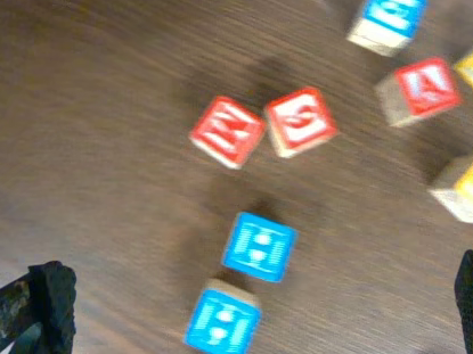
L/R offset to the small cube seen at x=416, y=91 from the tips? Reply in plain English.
Seen from the wrist camera, the small cube seen at x=416, y=91 is offset from the fingertips by 9.7 centimeters to the right.
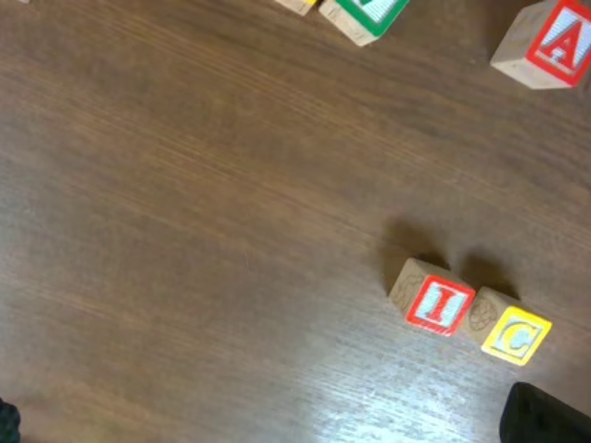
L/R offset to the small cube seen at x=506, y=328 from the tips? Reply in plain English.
Seen from the wrist camera, the small cube seen at x=506, y=328 is offset from the fingertips by 14.5 centimeters to the right.
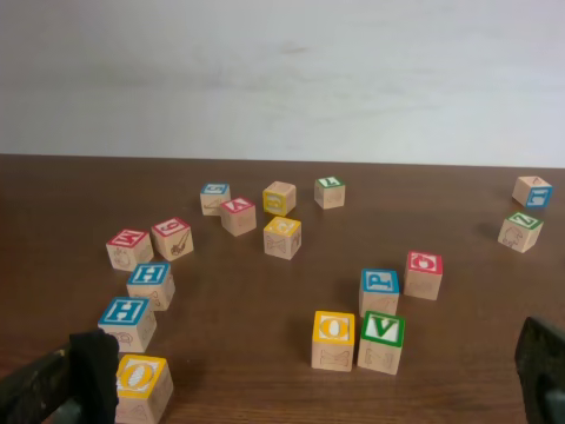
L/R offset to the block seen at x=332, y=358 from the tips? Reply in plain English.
Seen from the wrist camera, the block seen at x=332, y=358 is offset from the fingertips by 2.0 centimeters to the right.
